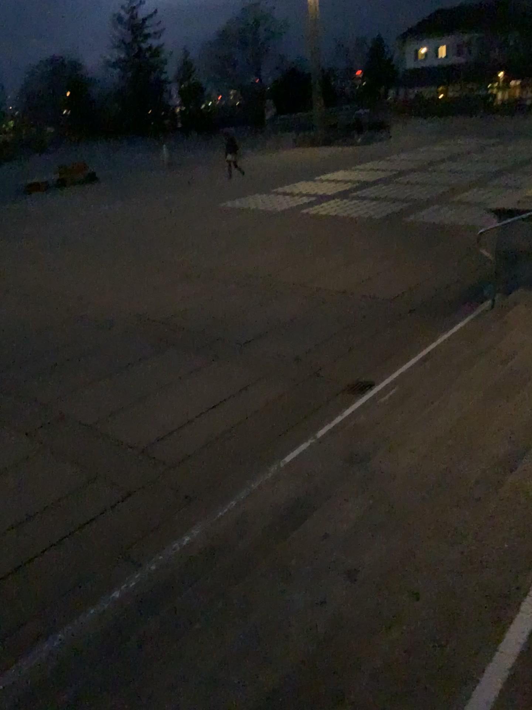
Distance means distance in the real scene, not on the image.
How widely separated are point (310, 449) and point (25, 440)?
8.05 ft

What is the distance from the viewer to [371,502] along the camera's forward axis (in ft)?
9.95

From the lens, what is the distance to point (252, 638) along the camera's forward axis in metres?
2.30

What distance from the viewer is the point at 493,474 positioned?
2.72 metres

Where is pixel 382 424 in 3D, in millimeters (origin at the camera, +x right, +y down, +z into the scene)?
(824, 540, 4137)

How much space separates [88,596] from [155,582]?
1.45ft

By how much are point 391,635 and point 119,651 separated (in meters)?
1.32

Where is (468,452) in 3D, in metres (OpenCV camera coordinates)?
(1.07, 0.55, 3.09)

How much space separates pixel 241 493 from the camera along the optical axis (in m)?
4.01

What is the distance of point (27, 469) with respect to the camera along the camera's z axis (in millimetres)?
4656

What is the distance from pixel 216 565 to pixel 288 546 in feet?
1.42

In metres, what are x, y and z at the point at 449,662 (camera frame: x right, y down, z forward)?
(0.55, 0.94, 1.76)

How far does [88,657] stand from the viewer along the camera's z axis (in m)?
2.69

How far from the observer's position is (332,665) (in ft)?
6.38

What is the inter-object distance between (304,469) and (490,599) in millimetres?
2041

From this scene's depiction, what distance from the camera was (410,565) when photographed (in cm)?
231

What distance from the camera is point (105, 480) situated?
447 centimetres
